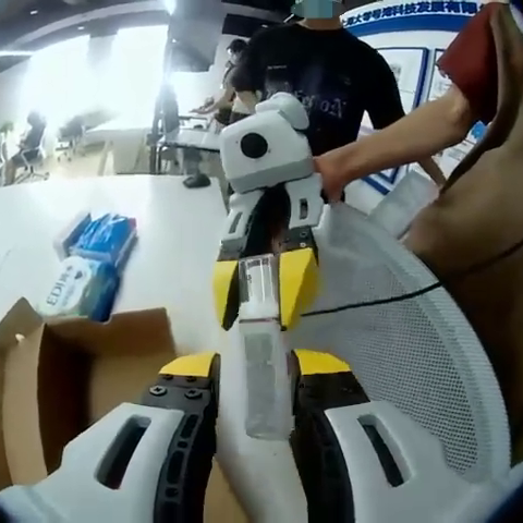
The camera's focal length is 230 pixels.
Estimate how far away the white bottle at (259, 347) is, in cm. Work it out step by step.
Real size ≈ 2.3 cm
Edges: (243, 349), (286, 346)
Size in pixels = √((286 - 243)² + (349 - 346)²) = 43 px
Distance from the camera = focal length · real size / size in pixels = 230 · 2.3 / 43 = 12.3 cm
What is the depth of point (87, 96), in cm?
282.5
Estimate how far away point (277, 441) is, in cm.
20.3
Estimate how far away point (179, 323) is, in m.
0.32
